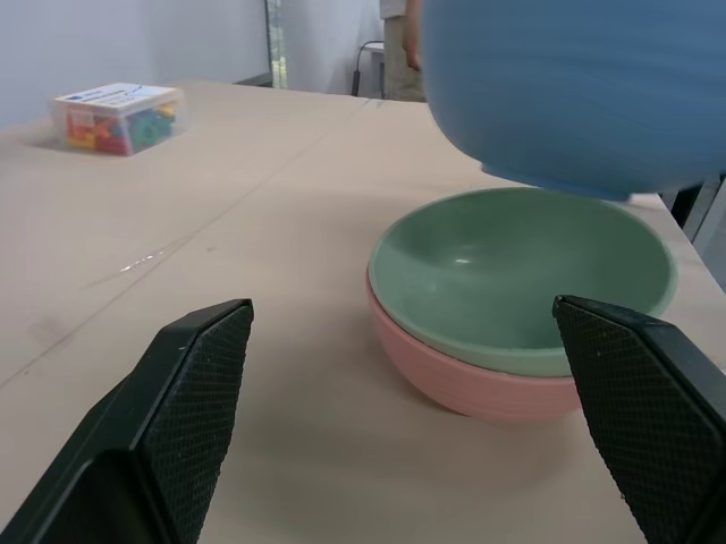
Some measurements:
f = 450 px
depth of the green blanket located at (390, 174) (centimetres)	green blanket not found
real distance the point at (605, 227) to the point at (669, 460) (centimetres)	19.2
pixel of the pink bowl	(477, 380)
